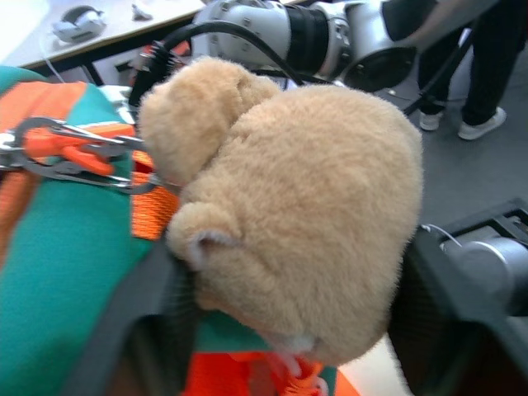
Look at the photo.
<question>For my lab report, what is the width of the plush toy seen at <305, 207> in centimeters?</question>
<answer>5.8</answer>
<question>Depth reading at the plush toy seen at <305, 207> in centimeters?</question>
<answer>6.8</answer>
